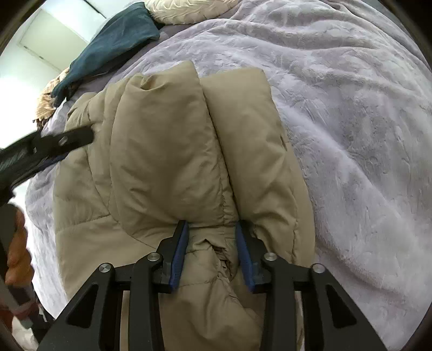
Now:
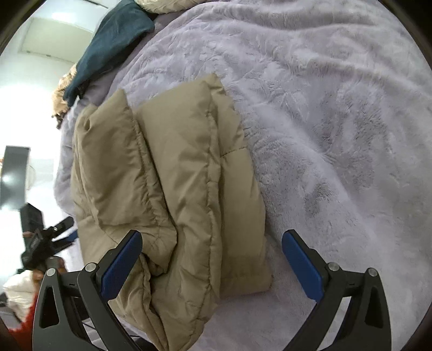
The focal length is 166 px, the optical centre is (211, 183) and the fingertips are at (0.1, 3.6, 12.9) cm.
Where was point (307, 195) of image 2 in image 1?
[344, 184]
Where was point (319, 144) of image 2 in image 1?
[340, 142]
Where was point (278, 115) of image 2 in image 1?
[301, 117]
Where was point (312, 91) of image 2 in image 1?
[329, 98]
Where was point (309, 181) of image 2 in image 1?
[344, 171]
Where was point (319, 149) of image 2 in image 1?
[341, 147]
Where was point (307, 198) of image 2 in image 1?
[345, 187]
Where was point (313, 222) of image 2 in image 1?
[352, 209]
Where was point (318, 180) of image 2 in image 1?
[351, 169]
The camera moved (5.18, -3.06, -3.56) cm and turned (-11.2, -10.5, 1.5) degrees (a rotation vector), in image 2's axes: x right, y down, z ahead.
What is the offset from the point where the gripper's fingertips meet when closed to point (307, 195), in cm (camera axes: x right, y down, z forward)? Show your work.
Same point in image 1: (344, 184)
Lens distortion: too large to triangulate
Depth ≈ 11.9 cm
Right of the camera ≈ 7.8 cm
Down from the camera ≈ 1.0 cm
From the fingertips = (right, down, depth) − fingertips = (7.8, 1.0, 11.9) − (0.1, 3.6, 12.9) = (7.7, -2.6, -1.0) cm
Would closing now pinch that exact spot? no
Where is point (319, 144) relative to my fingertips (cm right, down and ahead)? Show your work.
Same point in image 1: (340, 142)
Lens distortion: too large to triangulate
Depth ≈ 12.2 cm
Right of the camera ≈ 9.5 cm
Down from the camera ≈ -3.4 cm
From the fingertips = (right, down, depth) − fingertips = (9.5, -3.4, 12.2) − (0.1, 3.6, 12.9) = (9.4, -7.0, -0.7) cm
Would closing now pinch that exact spot? no
